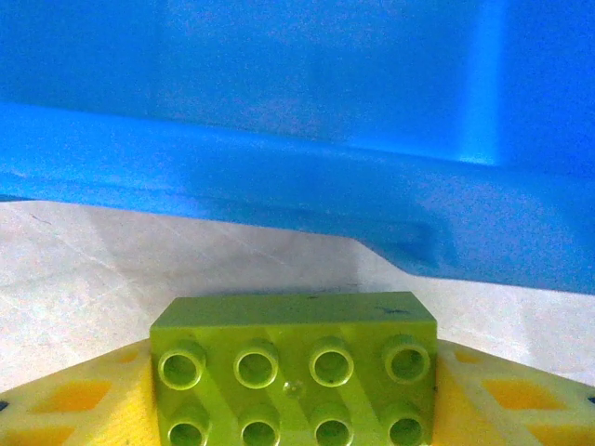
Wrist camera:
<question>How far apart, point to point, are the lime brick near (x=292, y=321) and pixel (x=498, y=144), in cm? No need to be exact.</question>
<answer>7 cm</answer>
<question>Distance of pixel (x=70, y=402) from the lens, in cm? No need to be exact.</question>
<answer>7 cm</answer>
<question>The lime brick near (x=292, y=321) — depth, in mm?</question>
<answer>83 mm</answer>
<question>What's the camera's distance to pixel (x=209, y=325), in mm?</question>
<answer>83 mm</answer>
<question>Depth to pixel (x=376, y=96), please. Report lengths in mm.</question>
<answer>94 mm</answer>
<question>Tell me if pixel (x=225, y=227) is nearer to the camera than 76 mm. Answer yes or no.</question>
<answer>No</answer>
